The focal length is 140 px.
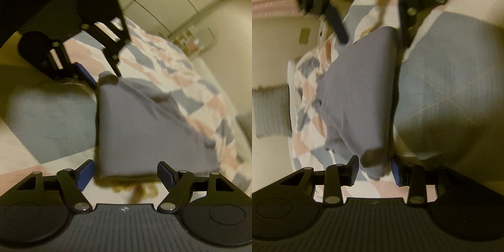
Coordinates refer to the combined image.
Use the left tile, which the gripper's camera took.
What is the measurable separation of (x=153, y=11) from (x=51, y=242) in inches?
78.56

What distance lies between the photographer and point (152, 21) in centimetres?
144.8

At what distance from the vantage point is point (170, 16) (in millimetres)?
1371

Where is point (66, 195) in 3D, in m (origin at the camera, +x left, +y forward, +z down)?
(0.030, 0.062, 0.035)

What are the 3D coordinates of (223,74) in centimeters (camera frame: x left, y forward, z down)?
(-110.5, 131.4, -60.9)

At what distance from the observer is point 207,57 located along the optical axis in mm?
1473

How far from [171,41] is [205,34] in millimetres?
513

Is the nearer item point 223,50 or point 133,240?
point 133,240

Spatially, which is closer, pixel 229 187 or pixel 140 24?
pixel 229 187

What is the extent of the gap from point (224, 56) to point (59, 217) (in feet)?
6.490

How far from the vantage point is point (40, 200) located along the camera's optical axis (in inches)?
2.04

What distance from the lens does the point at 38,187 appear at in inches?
2.50

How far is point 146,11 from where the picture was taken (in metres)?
1.355

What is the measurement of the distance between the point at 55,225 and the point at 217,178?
9.4cm

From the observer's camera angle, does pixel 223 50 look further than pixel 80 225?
Yes

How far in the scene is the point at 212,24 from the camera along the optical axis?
1339mm

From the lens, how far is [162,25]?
1476 mm
